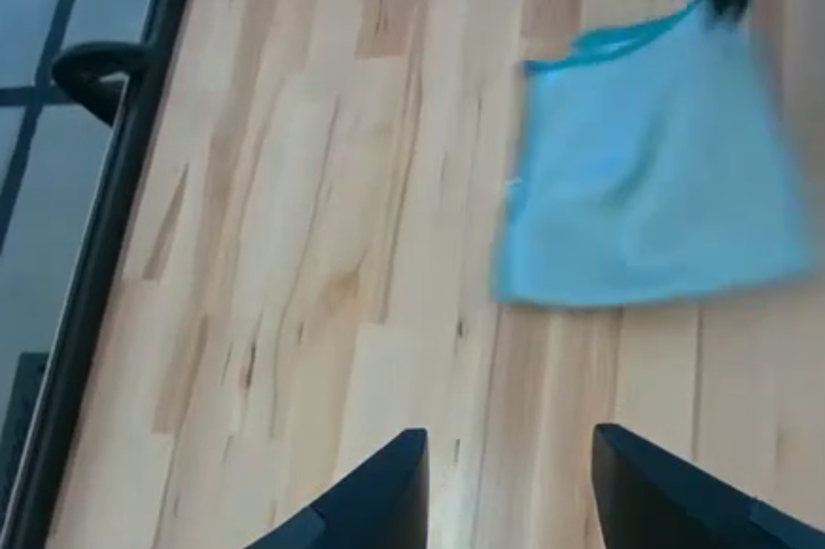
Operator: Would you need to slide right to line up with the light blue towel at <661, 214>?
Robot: Yes
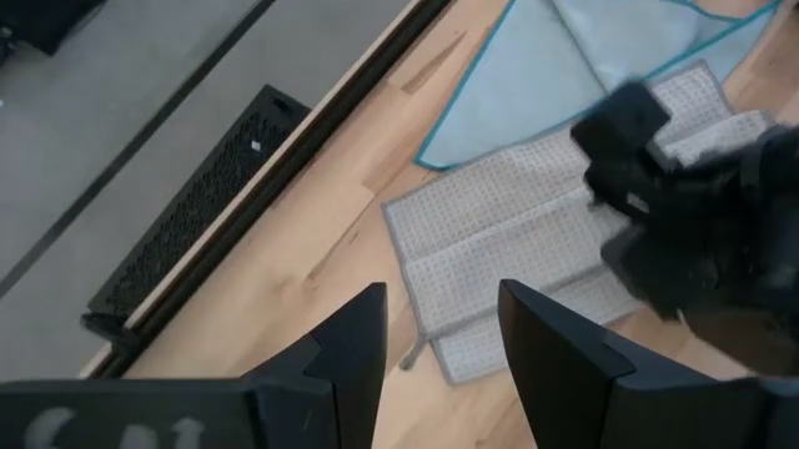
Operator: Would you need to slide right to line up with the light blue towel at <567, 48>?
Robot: Yes
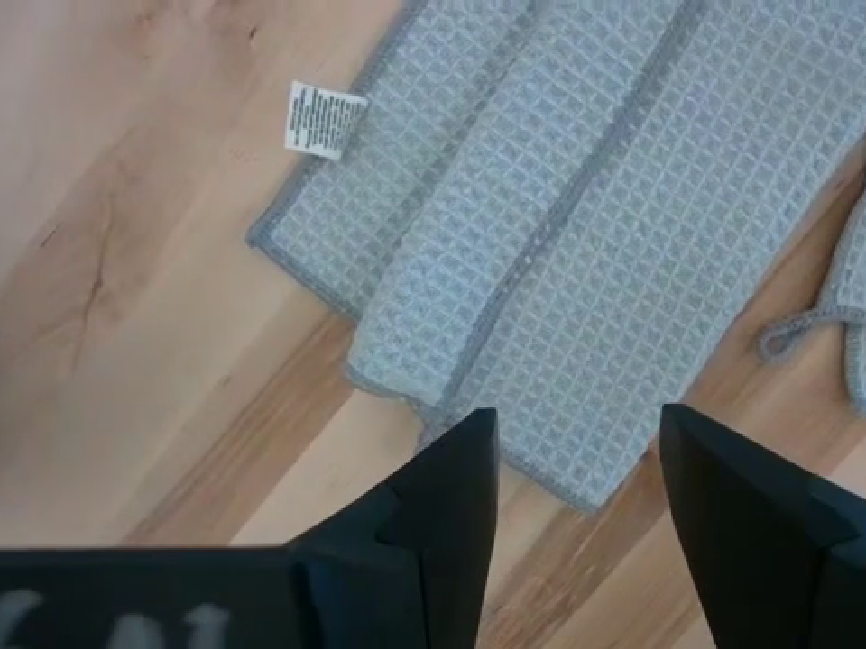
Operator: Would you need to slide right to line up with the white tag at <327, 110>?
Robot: No
